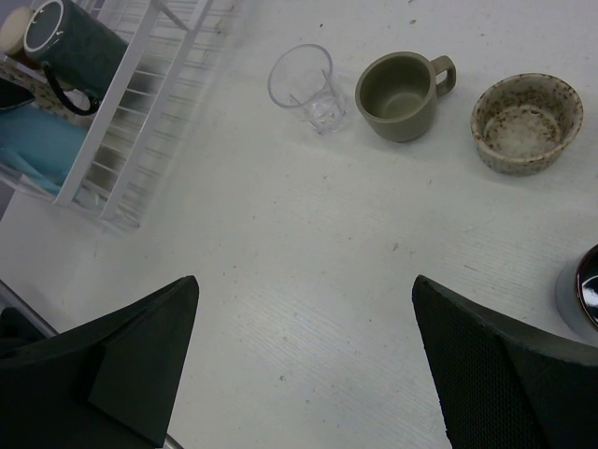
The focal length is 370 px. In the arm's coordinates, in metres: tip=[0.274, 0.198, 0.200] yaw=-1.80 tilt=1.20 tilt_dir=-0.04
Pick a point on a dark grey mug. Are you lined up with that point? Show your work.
Dark grey mug: at (76, 49)
Spot straight below the gripper: (399, 306)
Offset right in the image ≈ -0.324 m
Offset up in the image ≈ 0.292 m
Image right, in the arm's axes = (cos(yaw), sin(yaw)) = (cos(-1.80), sin(-1.80)) = (-0.227, -0.974)
Image up, in the arm's axes = (-sin(yaw), cos(yaw)) = (0.974, -0.227)
Move = offset right × image right + offset up × image up = -0.324 × (-0.227, -0.974) + 0.292 × (0.974, -0.227) = (0.358, 0.249) m
Target = tip + move = (0.274, 0.198) + (0.358, 0.249) = (0.632, 0.447) m
Length of the move = √(0.358² + 0.249²) = 0.436 m
Lined up (within 0.02 m)? 0.436 ≥ 0.02, so no
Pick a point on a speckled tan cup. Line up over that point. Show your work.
Speckled tan cup: at (526, 119)
Spot straight below the gripper: (399, 306)
Offset right in the image ≈ 0.115 m
Offset up in the image ≈ 0.144 m
Image right, in the arm's axes = (cos(yaw), sin(yaw)) = (cos(-1.80), sin(-1.80)) = (-0.227, -0.974)
Image up, in the arm's axes = (-sin(yaw), cos(yaw)) = (0.974, -0.227)
Move = offset right × image right + offset up × image up = 0.115 × (-0.227, -0.974) + 0.144 × (0.974, -0.227) = (0.114, -0.145) m
Target = tip + move = (0.274, 0.198) + (0.114, -0.145) = (0.388, 0.053) m
Length of the move = √(0.114² + (-0.145)²) = 0.184 m
Lined up to begin with (within 0.02 m)? 0.184 ≥ 0.02, so no
